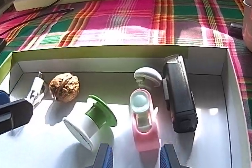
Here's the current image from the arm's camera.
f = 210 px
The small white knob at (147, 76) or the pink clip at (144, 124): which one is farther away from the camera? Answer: My answer is the small white knob.
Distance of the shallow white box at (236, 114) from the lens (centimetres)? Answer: About 14.7 centimetres.
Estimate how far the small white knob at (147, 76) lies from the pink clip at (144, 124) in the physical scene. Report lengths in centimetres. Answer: Somewhere around 4.8 centimetres.
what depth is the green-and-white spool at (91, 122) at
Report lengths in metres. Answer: Depth: 0.158 metres.
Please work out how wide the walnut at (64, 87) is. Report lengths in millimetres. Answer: Something like 30 millimetres.
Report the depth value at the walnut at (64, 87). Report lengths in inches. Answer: Close to 7.6 inches.
